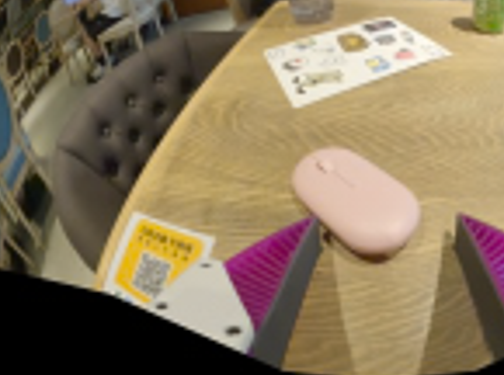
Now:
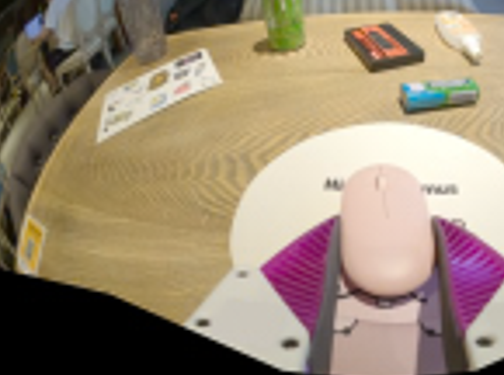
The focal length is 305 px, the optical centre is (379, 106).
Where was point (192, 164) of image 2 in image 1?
[490, 133]
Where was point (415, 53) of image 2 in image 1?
out of view
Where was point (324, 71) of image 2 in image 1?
out of view
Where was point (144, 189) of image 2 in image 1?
[441, 161]
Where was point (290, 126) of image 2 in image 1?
out of view
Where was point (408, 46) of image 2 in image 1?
out of view
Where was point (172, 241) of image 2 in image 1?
out of view
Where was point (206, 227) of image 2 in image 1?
out of view
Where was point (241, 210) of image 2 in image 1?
out of view
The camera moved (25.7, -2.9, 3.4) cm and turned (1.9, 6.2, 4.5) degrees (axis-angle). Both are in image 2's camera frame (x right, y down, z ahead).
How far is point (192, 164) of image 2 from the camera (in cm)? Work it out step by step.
In image 1: (490, 133)
Lens distortion: too large to triangulate
Depth by eye ≈ 24.9 cm
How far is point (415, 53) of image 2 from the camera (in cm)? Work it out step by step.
In image 1: out of view, so can't triangulate
Depth by eye ≈ 39.2 cm
